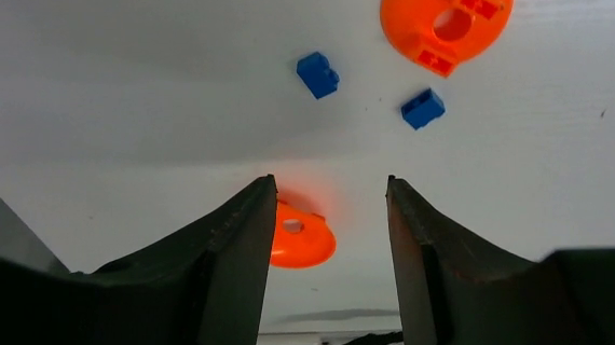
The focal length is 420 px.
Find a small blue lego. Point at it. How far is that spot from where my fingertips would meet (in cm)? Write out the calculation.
Where the fingertips would meet: pixel (330, 186), depth ~ 14.9 cm
Small blue lego: pixel (315, 72), depth ~ 16.6 cm
Ahead = object depth - fingertip depth = 16.6 - 14.9 = 1.7 cm
Right of the fingertips ~ -0.6 cm
Down from the fingertips ~ -4.2 cm
Distance = sqrt(ahead**2 + right**2 + down**2) = sqrt(1.7**2 + (-0.6)**2 + (-4.2)**2) = 4.6 cm
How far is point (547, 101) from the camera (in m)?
0.181
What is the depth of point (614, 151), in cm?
20.1
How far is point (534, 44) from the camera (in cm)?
16.3
